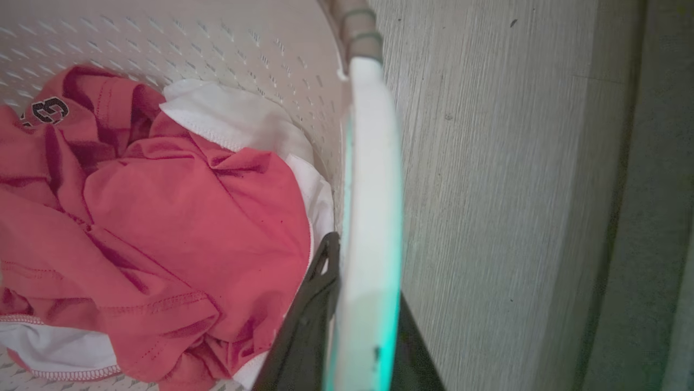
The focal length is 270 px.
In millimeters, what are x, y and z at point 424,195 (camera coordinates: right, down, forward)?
(65, 2, 222)

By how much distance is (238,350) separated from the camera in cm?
16.1

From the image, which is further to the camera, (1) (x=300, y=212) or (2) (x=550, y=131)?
(2) (x=550, y=131)

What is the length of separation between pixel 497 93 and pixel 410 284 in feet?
0.57

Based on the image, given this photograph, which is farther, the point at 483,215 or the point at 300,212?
the point at 483,215

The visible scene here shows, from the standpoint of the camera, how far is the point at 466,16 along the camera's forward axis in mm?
223

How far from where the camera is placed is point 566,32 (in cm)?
21.4

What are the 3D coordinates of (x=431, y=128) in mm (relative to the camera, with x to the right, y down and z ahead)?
(72, -54, 223)

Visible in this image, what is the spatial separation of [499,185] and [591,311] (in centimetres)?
12.3

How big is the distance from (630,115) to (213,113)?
31.9 cm

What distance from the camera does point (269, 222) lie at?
0.547ft

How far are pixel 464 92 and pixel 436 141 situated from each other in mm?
47

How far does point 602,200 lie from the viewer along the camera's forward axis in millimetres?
206

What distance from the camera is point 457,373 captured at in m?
0.21

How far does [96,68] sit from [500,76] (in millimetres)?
294

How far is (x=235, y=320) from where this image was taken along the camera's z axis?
0.15 meters

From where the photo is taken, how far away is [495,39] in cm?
22.0

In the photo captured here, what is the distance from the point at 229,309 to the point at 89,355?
118mm

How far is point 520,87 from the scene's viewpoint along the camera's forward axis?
217 millimetres

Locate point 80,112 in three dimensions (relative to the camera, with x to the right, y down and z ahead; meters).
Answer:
(-0.171, -0.052, 0.165)

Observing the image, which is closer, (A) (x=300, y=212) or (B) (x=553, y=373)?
(A) (x=300, y=212)
